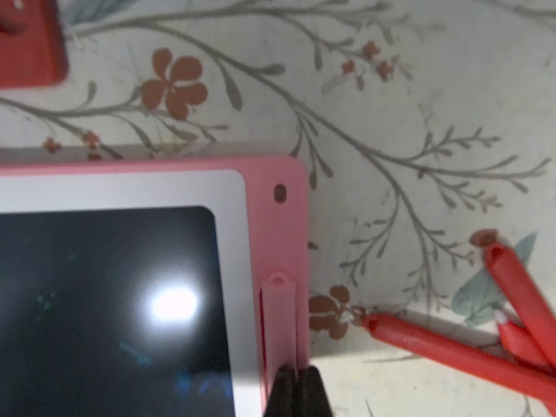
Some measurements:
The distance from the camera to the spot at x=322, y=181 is 8.6 cm.
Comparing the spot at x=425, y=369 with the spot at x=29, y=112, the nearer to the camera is the spot at x=29, y=112.
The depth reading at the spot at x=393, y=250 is 9.1 cm.
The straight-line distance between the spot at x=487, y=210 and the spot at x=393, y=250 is 2.9 cm.
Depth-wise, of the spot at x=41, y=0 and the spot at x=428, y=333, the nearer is the spot at x=41, y=0.
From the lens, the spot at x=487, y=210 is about 8.7 cm away.
